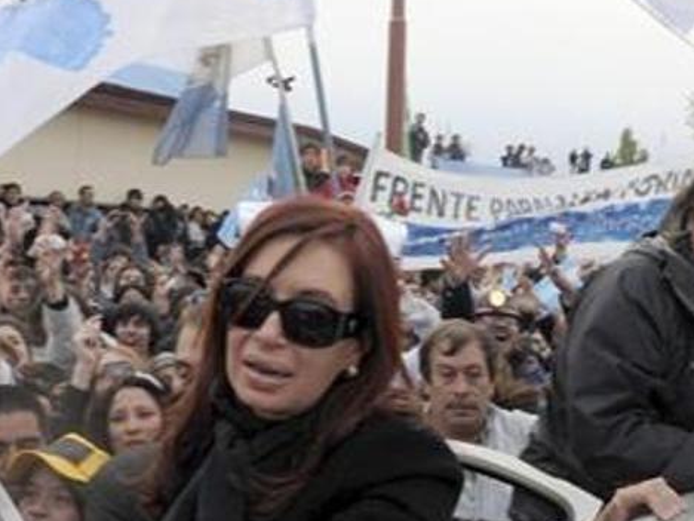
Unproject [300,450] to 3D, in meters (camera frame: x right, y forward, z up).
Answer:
(-0.06, 2.31, -0.26)

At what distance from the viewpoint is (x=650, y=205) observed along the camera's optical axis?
10575mm

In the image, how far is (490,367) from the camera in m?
5.89

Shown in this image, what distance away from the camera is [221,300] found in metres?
2.41

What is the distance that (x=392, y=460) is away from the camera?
2.31 metres

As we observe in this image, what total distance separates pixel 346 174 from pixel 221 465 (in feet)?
39.1

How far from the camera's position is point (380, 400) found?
7.88 ft

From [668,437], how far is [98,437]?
2449 mm

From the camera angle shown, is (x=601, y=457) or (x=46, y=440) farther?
(x=46, y=440)

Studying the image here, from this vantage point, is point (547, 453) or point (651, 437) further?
point (547, 453)

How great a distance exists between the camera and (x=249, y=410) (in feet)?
7.76

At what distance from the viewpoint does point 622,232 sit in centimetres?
1074

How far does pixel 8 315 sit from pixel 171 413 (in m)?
5.75

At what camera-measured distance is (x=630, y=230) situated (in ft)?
35.0

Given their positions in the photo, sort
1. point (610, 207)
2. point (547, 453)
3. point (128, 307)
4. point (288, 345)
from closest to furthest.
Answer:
point (288, 345) < point (547, 453) < point (128, 307) < point (610, 207)

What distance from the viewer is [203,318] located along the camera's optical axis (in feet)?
8.15

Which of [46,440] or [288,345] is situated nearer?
[288,345]

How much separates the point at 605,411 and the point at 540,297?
863 cm

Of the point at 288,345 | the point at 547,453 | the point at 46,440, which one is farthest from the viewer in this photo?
the point at 46,440

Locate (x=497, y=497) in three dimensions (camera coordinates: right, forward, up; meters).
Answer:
(0.32, 3.70, -0.51)

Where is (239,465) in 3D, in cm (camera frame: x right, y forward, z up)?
(-14, 228, -27)

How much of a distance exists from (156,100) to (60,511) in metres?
17.7

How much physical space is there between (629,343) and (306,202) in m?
0.95
